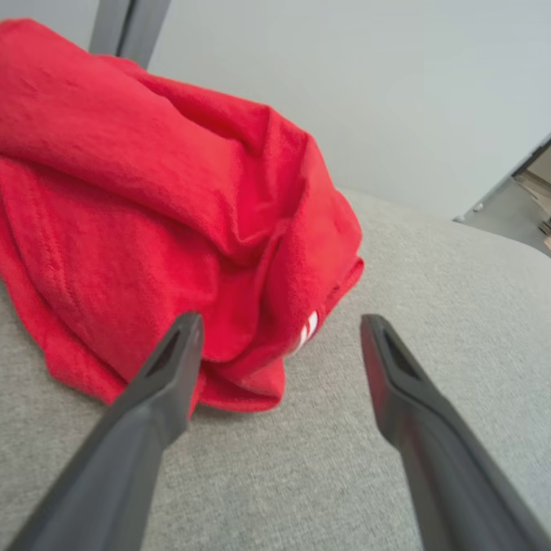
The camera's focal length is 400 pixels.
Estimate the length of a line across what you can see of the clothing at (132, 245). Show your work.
Actual size ≈ 15.7 cm
Edges: (80, 390), (191, 85)
Apparent size = √((191 - 80)² + (390 - 85)²) = 325 px
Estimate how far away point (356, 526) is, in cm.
18.7
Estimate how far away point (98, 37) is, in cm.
48.8
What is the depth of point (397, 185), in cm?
93.2
